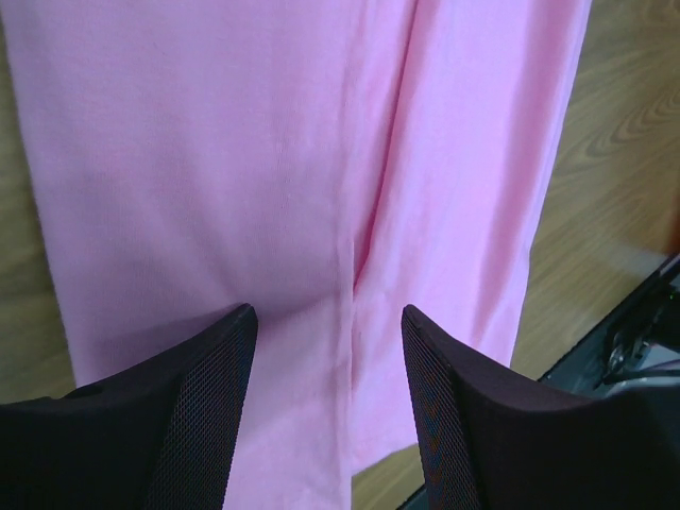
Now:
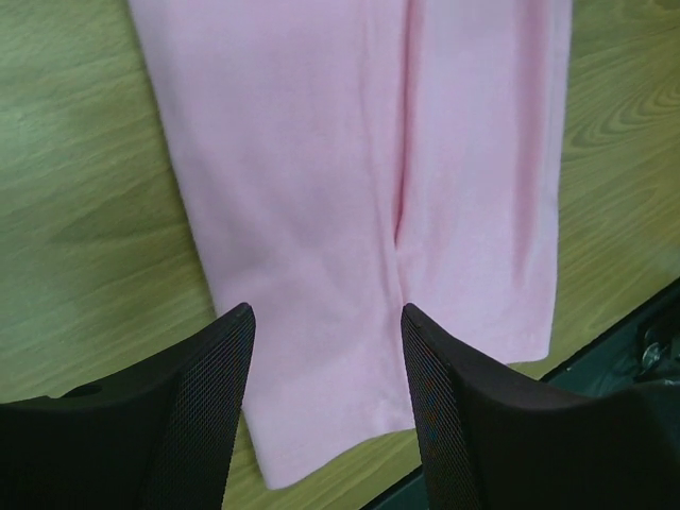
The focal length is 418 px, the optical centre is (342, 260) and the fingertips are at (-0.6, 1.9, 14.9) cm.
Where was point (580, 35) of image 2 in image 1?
[610, 35]
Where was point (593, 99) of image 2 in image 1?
[610, 105]
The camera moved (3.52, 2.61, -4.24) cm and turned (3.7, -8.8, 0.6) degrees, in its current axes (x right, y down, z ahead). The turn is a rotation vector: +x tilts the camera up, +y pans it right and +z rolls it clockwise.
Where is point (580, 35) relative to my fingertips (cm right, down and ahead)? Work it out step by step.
Same point in image 1: (610, 35)
Lens distortion: small
Corrected for the turn = (610, 35) rotated by (-3.7, 8.8, -0.6) degrees = (697, 41)
Parallax in x = 697 - 580 = 117 px
Pixels from centre = 697 - 342 = 355 px
Depth = (focal length * move right - pixels from centre * move ahead) / parallax = (418 * 3.52 - 355 * (-4.24)) / 117 = (1471.36 - (-1505.2)) / 117 = 2976.56 / 117 = 25.4 cm
Right of the camera ≈ 14.7 cm
Down from the camera ≈ -13.8 cm
Offset = (right, down, depth) - fingertips = (14.7, -13.8, 25.4) - (-0.6, 1.9, 14.9) = (15.3, -15.7, 10.5) cm
Would the fingertips close on that exact spot? no
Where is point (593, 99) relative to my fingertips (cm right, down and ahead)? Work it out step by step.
Same point in image 1: (610, 105)
Lens distortion: small
Corrected for the turn = (610, 105) rotated by (-3.7, 8.8, -0.6) degrees = (701, 115)
Parallax in x = 701 - 593 = 108 px
Pixels from centre = 701 - 342 = 359 px
Depth = (focal length * move right - pixels from centre * move ahead) / parallax = (418 * 3.52 - 359 * (-4.24)) / 108 = (1471.36 - (-1522.16)) / 108 = 2993.52 / 108 = 27.7 cm
Right of the camera ≈ 16.9 cm
Down from the camera ≈ -10.8 cm
Offset = (right, down, depth) - fingertips = (16.9, -10.8, 27.7) - (-0.6, 1.9, 14.9) = (17.5, -12.7, 12.8) cm
Would the fingertips close on that exact spot? no
